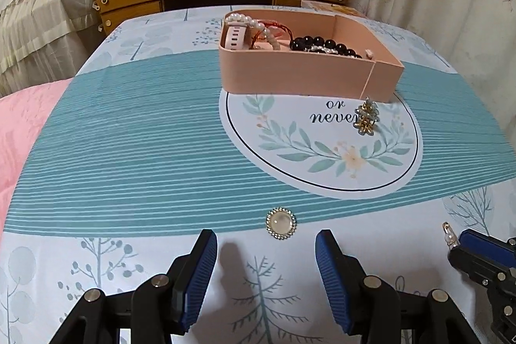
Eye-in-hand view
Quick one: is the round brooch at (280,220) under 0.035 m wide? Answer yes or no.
Yes.
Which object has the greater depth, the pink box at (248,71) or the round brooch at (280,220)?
The pink box.
